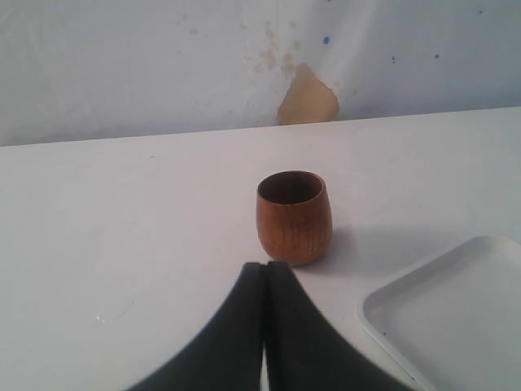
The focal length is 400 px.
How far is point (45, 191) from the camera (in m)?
0.610
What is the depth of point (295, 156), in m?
0.611
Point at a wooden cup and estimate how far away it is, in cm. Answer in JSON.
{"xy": [293, 215], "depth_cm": 35.9}
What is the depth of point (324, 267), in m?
0.392
